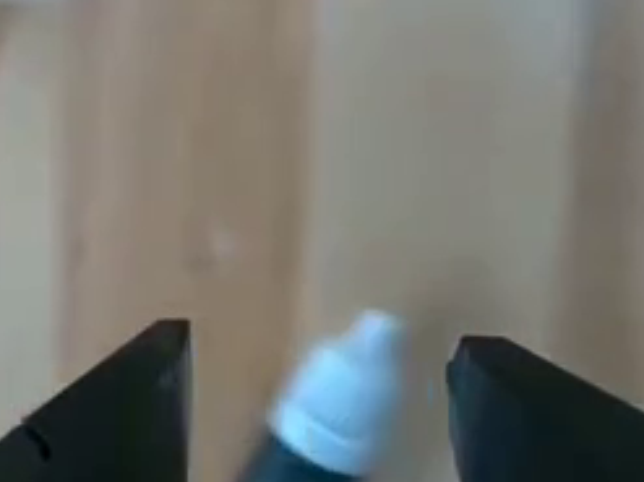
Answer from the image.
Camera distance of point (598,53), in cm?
Roughly 13.6 cm.
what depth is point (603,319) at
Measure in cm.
Roughly 14.4 cm.
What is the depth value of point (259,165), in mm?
Roughly 144 mm.
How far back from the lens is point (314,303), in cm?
Roughly 14.8 cm.
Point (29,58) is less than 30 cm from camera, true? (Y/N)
Y.
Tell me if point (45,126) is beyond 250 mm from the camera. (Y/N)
N.
